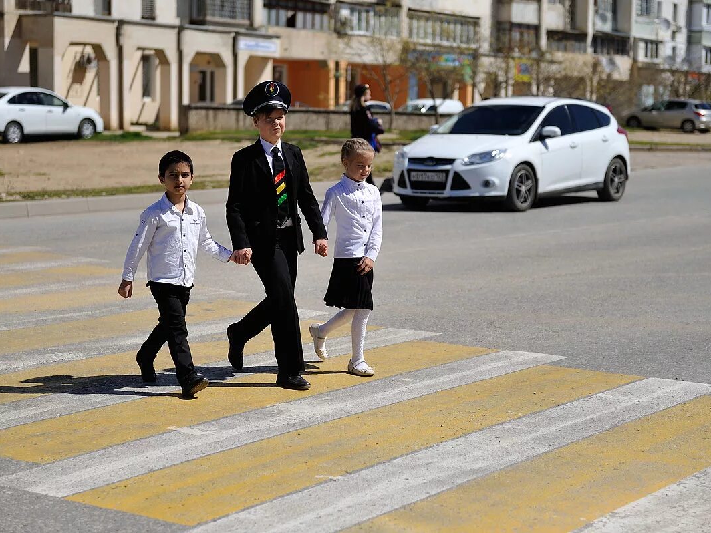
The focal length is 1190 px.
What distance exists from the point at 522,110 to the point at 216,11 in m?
36.5

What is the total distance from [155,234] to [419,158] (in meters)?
11.4

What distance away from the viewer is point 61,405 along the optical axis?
6.26 m

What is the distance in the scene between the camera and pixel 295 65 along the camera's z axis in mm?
63444

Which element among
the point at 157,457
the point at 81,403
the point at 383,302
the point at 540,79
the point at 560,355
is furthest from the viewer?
the point at 540,79

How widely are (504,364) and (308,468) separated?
2541 millimetres

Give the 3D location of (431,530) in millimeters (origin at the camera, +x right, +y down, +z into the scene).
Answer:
(278, 970, 4358)

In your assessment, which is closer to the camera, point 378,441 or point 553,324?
point 378,441

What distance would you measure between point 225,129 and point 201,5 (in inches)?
604

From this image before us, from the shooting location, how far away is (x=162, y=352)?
782 centimetres

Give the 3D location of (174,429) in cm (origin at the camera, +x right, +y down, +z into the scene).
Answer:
(-88, 80, 577)

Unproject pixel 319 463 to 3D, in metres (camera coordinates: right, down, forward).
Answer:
(-0.16, 0.86, 5.19)

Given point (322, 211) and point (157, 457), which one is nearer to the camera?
point (157, 457)

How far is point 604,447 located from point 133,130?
143ft

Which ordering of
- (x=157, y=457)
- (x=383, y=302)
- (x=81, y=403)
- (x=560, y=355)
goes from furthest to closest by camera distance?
(x=383, y=302) → (x=560, y=355) → (x=81, y=403) → (x=157, y=457)

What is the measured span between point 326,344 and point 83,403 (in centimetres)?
221

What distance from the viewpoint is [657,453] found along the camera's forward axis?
545 centimetres

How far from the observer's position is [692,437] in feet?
18.8

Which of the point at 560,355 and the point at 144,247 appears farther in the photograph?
the point at 560,355

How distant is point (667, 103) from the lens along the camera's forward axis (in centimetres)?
6098

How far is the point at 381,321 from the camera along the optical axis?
894cm

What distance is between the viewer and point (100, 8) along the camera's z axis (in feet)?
159

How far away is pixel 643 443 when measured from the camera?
562cm
